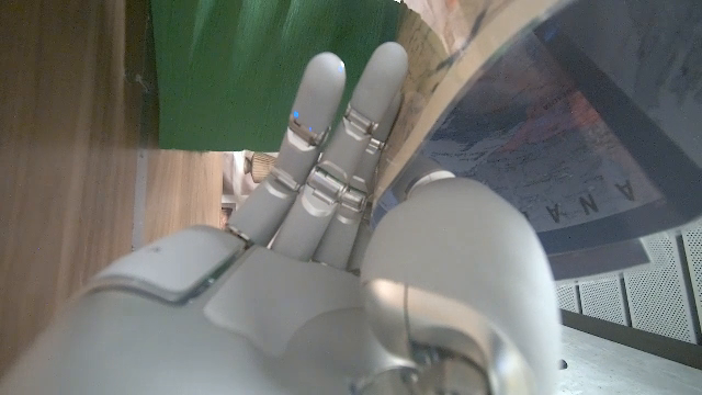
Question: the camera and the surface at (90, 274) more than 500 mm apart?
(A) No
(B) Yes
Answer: (A)

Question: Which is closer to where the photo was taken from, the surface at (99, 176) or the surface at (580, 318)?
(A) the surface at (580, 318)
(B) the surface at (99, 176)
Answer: (B)

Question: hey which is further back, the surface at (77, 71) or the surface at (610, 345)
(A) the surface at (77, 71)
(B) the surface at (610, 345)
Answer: (B)

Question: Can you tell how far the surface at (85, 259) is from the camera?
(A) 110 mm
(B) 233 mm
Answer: (B)

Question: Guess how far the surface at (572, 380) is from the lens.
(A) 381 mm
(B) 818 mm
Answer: (B)

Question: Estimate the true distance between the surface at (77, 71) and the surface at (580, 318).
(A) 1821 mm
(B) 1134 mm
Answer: (A)

